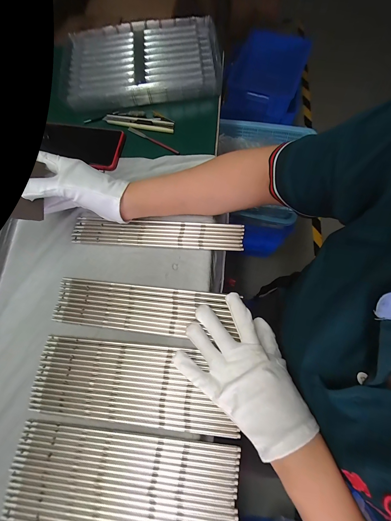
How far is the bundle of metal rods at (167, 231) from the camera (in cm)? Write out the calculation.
Edges: (73, 227), (243, 240)
Physical size across the line of sight: about 25.3 cm
Size in the image = sqrt((243 - 73)^2 + (240 - 227)^2) = 170 px
Focal length: about 220 px
Distance from the camera = focal length * physical size / size in the image = 220 * 25.3 / 170 = 32.7 cm
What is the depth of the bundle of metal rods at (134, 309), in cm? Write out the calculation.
Edges: (55, 305), (234, 325)
Physical size across the line of sight: about 24.5 cm
Size in the image = sqrt((234 - 55)^2 + (325 - 305)^2) = 180 px
Distance from the camera = focal length * physical size / size in the image = 220 * 24.5 / 180 = 29.9 cm
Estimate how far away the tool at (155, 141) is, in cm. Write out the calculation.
Edges: (128, 128), (179, 153)
Physical size across the line of sight: about 10.0 cm
Size in the image = sqrt((179 - 128)^2 + (153 - 128)^2) = 57 px
Distance from the camera = focal length * physical size / size in the image = 220 * 10.0 / 57 = 38.6 cm
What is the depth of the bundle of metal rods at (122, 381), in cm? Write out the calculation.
Edges: (29, 402), (239, 431)
Physical size across the line of sight: about 26.5 cm
Size in the image = sqrt((239 - 29)^2 + (431 - 402)^2) = 212 px
Distance from the camera = focal length * physical size / size in the image = 220 * 26.5 / 212 = 27.5 cm
